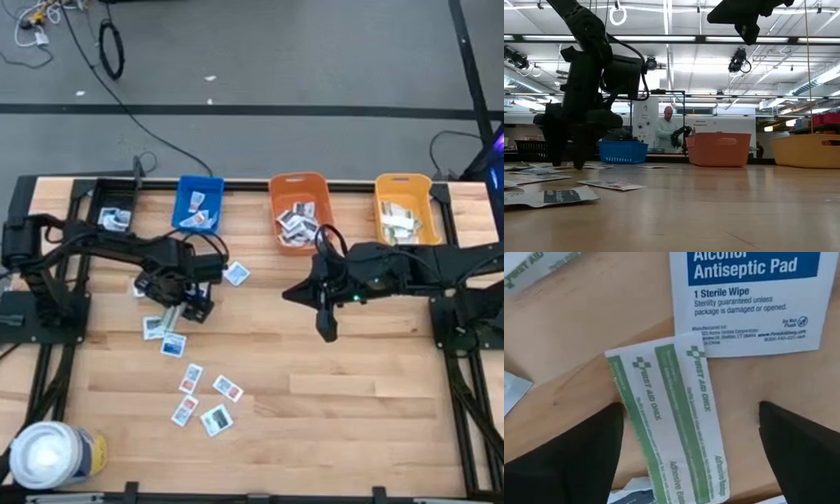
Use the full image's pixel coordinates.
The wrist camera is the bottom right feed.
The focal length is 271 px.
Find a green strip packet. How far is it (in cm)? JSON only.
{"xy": [675, 413], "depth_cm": 10.7}
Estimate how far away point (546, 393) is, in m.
0.105
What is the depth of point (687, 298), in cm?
8.7
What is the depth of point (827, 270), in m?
0.082
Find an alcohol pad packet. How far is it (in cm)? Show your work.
Location: (754, 279)
Edges: (672, 287), (832, 287)
Apparent size = 832 - 672 = 160 px
True size ≈ 5.1 cm
Depth = focal length * true size / apparent size = 271 * 5.1 / 160 = 8.6 cm
